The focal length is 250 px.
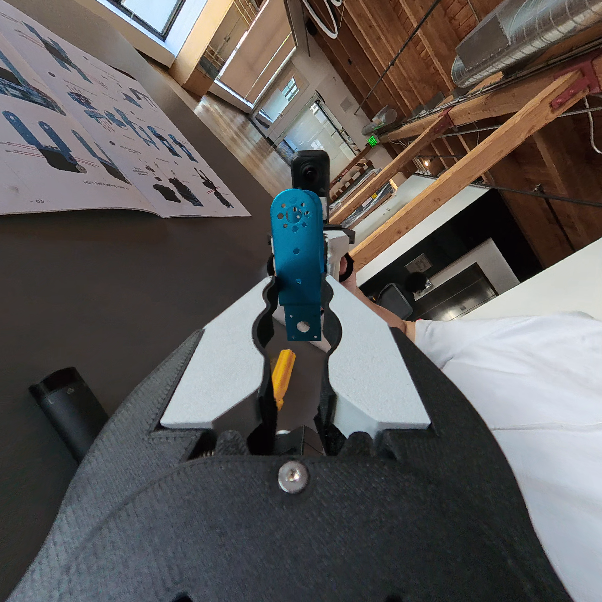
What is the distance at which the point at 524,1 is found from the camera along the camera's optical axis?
1841mm

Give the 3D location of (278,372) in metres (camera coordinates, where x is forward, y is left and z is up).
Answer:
(0.226, 0.020, -0.064)

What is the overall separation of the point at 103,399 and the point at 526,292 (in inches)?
132.72

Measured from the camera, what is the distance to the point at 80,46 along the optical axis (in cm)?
34.7

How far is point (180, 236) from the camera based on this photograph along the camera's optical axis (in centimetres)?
26.0

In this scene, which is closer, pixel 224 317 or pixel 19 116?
pixel 224 317

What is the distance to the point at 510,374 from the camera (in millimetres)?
322

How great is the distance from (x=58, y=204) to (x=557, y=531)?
47.1 cm

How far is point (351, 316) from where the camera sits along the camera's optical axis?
0.100 metres

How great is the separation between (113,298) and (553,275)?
3.466 metres

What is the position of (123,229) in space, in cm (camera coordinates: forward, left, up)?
(20.7, 14.6, 5.8)

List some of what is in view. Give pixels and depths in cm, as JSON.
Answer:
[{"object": "yellow handle", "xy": [282, 374], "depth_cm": 22.4}, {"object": "open instruction booklet", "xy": [97, 130], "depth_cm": 25.7}, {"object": "dark table", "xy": [130, 293], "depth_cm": 17.7}, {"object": "black cylinder", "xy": [68, 414], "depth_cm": 10.6}, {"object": "blue bracket", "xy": [294, 260], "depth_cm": 13.6}]

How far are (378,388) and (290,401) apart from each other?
0.178 metres

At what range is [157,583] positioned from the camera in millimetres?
38

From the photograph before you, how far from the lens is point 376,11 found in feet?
13.384

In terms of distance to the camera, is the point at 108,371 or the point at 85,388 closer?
the point at 85,388

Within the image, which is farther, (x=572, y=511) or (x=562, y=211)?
(x=562, y=211)

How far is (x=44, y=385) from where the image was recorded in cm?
10.6
